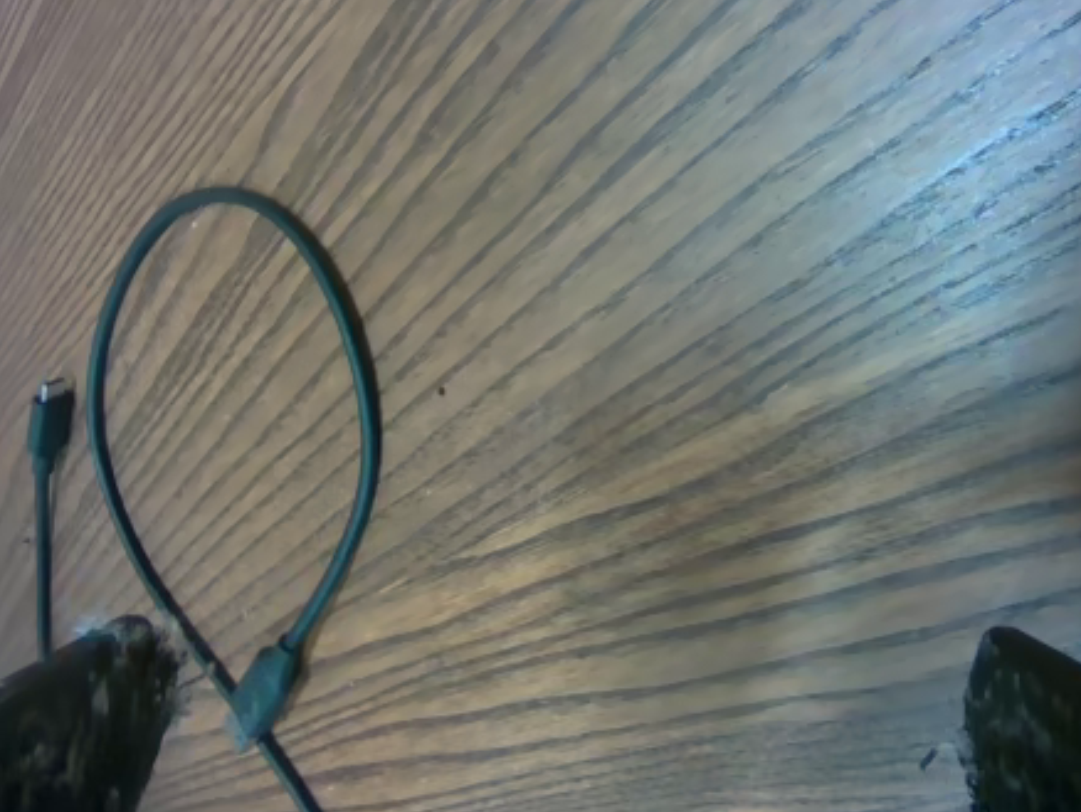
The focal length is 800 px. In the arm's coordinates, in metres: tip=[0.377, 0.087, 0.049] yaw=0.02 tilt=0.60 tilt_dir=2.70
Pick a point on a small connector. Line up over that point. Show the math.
Small connector: pixel (55, 398)
Spot straight below the gripper: (754, 517)
Error right in the picture ≈ -0.256 m
Error up in the picture ≈ -0.007 m, after correcting for the viewing angle (in raw pixels, the point is above the landing spot)
Picture right, in the arm's axes = (cos(yaw), sin(yaw)) = (cos(0.02), sin(0.02)) = (1.000, 0.020)
Picture up, in the arm's axes = (-sin(yaw), cos(yaw)) = (-0.020, 1.000)
Move = error right * picture right + error up * picture up = -0.256 * (1.000, 0.020) + (-0.007) * (-0.020, 1.000) = (-0.256, -0.012) m
Goal = tip + move = (0.377, 0.087) + (-0.256, -0.012) = (0.121, 0.075) m
Distance to move = sqrt((-0.256)^2 + (-0.012)^2) = 0.256 m
Lined up to begin with (within 0.02 m)? 0.256 >= 0.02, so no
